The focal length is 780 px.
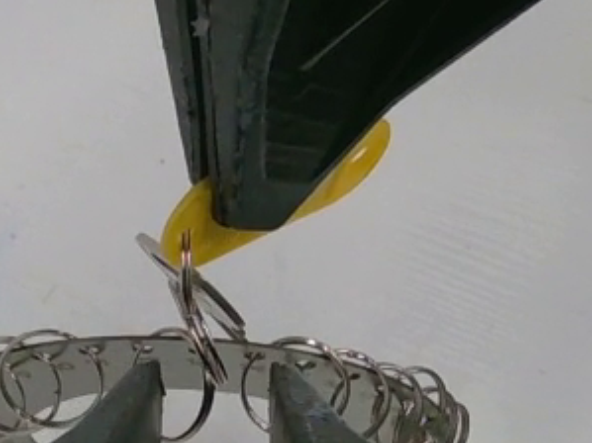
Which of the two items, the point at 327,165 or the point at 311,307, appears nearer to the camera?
the point at 327,165

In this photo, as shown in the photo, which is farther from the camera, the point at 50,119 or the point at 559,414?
the point at 50,119

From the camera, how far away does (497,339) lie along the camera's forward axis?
320 mm

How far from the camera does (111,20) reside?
1.403 feet

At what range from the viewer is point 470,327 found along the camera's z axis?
1.057 feet

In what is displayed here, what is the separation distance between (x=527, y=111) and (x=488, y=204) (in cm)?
6.3

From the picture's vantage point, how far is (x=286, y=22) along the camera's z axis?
8.7 cm

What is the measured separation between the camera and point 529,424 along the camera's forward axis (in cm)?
29.8

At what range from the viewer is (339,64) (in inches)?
4.08

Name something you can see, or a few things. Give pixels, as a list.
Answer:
- yellow key (345, 184)
- keyring (80, 354)

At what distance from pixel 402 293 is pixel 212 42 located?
0.248 meters

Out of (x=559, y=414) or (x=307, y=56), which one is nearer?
(x=307, y=56)

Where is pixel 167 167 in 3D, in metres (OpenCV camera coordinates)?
(-0.061, -0.025, 0.365)

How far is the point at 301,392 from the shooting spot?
0.126 metres

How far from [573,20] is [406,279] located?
7.53 inches

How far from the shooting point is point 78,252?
1.105ft

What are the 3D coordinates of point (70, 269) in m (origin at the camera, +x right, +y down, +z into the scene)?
(-0.099, 0.021, 0.332)

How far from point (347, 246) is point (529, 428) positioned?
105 mm
